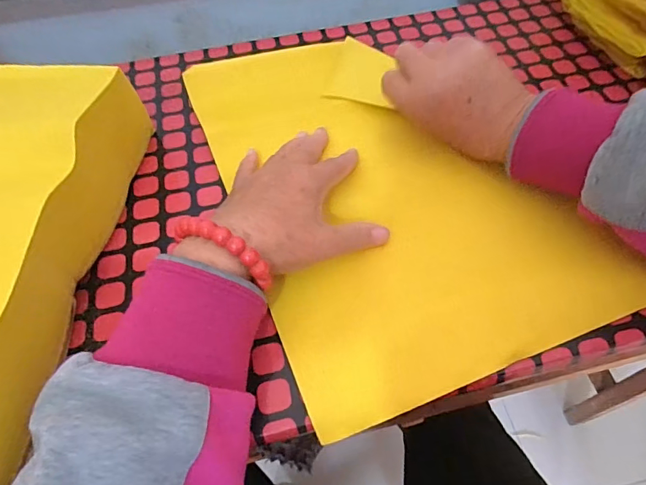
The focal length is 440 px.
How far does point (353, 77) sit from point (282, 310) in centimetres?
24.6

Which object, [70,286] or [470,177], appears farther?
[470,177]

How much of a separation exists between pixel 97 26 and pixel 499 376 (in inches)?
24.14

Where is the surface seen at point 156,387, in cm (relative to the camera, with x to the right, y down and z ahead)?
(-7.9, 6.9, 21.0)

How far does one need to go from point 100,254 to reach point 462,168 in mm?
287

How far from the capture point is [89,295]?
325 millimetres

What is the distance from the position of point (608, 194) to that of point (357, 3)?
0.47 metres

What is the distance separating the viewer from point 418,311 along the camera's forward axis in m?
0.30

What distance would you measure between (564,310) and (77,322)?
0.34 metres

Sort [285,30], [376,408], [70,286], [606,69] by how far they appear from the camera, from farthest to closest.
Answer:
1. [285,30]
2. [606,69]
3. [70,286]
4. [376,408]

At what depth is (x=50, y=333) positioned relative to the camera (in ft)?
0.91

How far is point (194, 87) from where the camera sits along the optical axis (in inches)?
16.54

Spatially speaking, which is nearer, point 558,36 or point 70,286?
point 70,286

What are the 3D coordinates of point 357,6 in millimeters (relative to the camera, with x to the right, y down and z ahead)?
(49, -327, 604)

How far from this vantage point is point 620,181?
257mm

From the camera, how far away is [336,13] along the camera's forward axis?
609 millimetres

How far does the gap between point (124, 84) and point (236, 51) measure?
0.17 meters

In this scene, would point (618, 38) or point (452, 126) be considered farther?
point (618, 38)

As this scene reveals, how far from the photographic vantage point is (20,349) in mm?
252

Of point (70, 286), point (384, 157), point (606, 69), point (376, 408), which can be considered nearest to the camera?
point (376, 408)

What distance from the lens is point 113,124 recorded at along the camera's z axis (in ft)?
1.10

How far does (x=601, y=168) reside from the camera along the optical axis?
262 millimetres

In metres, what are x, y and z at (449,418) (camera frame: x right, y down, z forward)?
(0.171, 0.236, 0.583)
